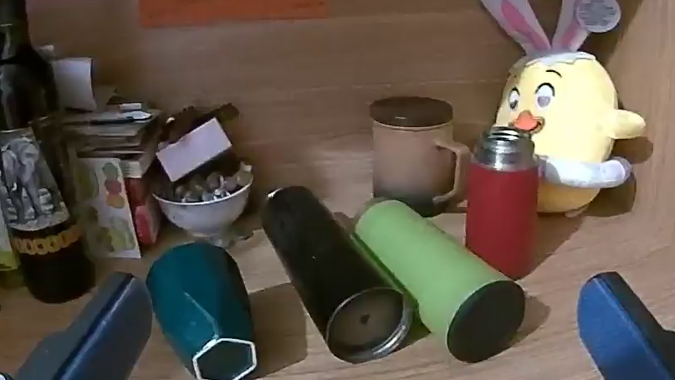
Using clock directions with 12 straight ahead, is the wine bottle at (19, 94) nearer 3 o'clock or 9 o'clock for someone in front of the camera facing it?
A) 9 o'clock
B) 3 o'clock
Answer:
B
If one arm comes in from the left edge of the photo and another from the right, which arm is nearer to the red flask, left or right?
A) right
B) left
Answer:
A
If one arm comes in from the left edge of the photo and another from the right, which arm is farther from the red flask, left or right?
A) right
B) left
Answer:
B
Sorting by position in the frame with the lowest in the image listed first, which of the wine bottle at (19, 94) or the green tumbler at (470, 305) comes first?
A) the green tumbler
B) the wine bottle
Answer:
A
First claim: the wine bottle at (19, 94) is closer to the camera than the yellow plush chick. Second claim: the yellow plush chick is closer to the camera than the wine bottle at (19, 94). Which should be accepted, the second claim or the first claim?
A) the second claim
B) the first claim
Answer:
B
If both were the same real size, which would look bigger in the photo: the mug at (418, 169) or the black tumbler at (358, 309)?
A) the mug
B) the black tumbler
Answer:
B
